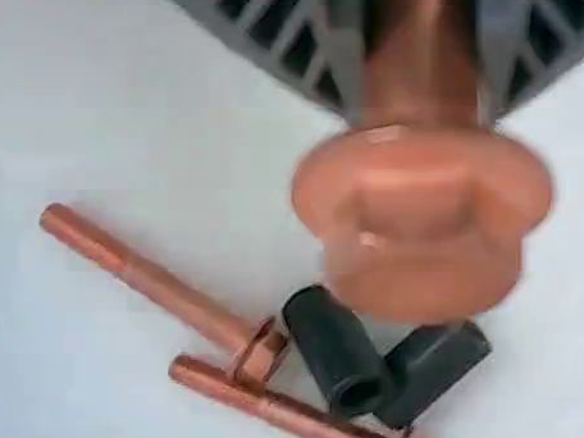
Tell me how far into the scene the point at [67, 405] sits, measured from the camera. Report lengths in cm. Leave out the unit.
Answer: 30
distance from the point at [30, 429] to the point at [112, 190] (cm)? Leave out the unit.
Answer: 14
Compute the depth of the point at [21, 279] in camera coordinates. Report lengths in cm. Leave out the unit.
Answer: 31
What is the distance between the point at [260, 430] and the point at [4, 165], measured point to point (cm)? Leave out the unit.
Answer: 21
Distance of the point at [502, 345] relative to the point at [67, 405] (cm)? Leave out the unit.
Answer: 25
i need the depth for the point at [4, 165]
Report lengths in cm. Leave out the unit.
Answer: 33
